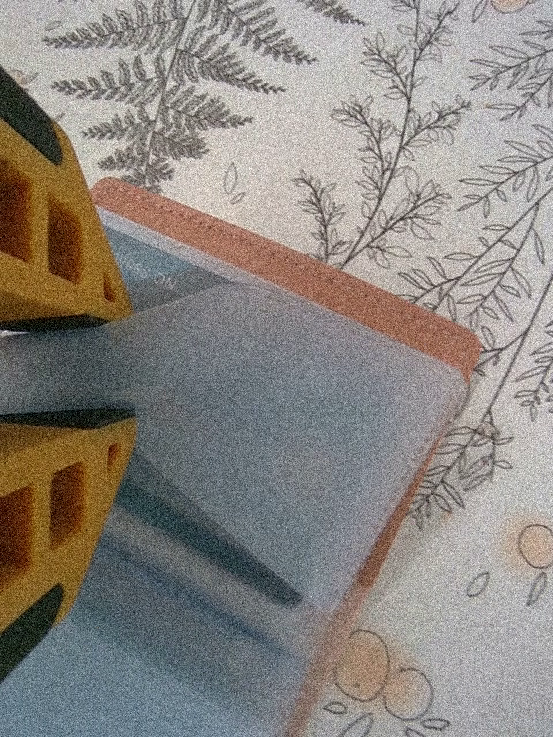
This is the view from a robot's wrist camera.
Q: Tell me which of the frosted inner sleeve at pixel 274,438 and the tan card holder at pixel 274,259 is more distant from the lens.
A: The tan card holder
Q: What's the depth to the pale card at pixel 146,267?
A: 4 inches
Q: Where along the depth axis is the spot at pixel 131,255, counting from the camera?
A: 4 inches
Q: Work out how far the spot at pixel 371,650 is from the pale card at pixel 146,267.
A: 4 inches
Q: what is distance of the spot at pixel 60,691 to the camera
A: 4 inches
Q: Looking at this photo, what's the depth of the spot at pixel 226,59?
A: 5 inches
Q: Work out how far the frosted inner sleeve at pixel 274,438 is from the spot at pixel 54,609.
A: 2 inches
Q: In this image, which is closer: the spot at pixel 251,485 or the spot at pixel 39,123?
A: The spot at pixel 39,123
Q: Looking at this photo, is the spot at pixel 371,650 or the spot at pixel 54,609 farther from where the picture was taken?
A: The spot at pixel 371,650
